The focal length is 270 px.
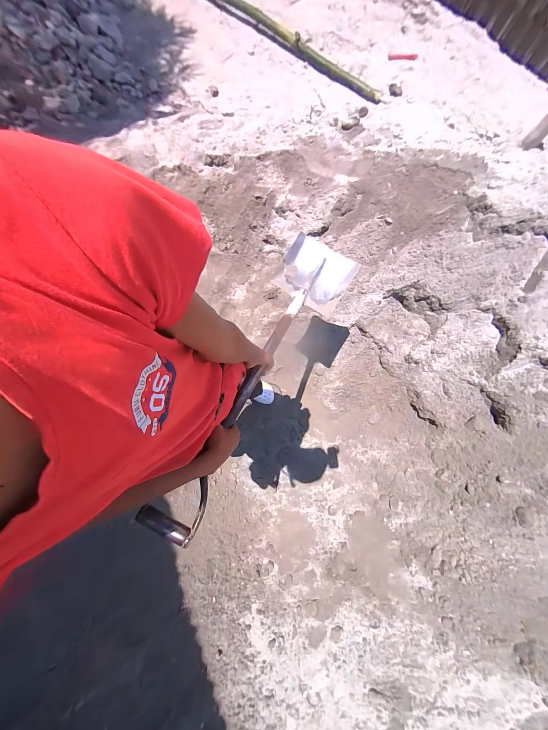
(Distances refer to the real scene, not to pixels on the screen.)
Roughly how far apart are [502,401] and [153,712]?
70.52 inches

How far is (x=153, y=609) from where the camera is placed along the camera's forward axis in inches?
39.41

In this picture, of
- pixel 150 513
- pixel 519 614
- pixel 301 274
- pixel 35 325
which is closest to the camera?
pixel 35 325

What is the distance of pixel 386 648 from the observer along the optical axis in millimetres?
1225

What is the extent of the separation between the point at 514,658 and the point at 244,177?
2.518 metres

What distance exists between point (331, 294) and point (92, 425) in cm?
84.7

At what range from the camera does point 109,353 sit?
6.86 inches

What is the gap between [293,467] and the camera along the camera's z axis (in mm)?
1348

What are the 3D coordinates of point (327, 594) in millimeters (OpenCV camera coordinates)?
(253, 1091, 1274)

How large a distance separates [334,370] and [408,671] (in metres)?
1.384

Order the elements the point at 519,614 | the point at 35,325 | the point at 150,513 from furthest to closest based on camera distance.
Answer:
1. the point at 519,614
2. the point at 150,513
3. the point at 35,325

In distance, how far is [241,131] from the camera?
1.616m

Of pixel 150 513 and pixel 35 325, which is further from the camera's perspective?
pixel 150 513

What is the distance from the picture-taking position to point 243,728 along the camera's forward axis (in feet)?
3.605

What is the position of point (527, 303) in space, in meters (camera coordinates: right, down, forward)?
(1.051, -0.256, 1.110)

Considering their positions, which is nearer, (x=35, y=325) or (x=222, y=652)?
(x=35, y=325)

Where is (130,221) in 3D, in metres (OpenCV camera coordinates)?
(-0.082, -0.082, 0.154)

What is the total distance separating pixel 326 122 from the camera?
1.705 meters

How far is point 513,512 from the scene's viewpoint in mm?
1146

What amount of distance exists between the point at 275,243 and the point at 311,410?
0.943m

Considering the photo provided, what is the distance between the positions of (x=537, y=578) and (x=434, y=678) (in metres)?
0.641

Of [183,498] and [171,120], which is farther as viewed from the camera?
[171,120]

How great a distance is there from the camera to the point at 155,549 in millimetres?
1090
